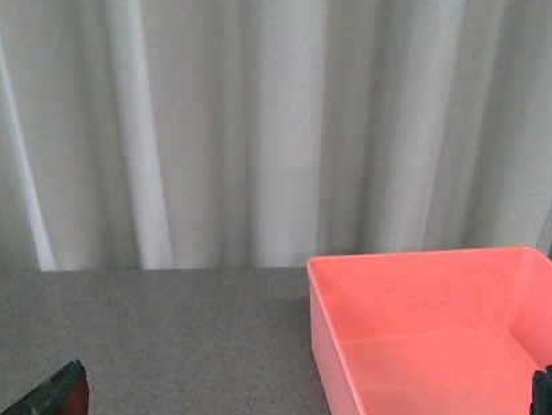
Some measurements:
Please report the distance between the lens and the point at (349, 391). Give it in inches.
Approximately 14.7 in.
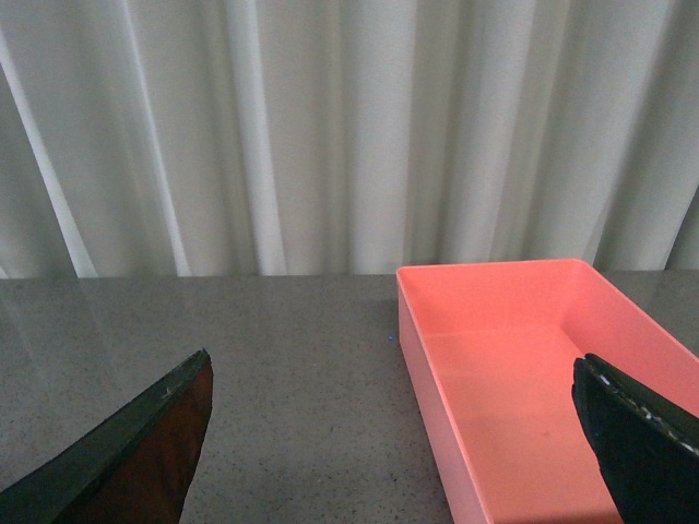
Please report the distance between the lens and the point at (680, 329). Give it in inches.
Approximately 23.4 in.
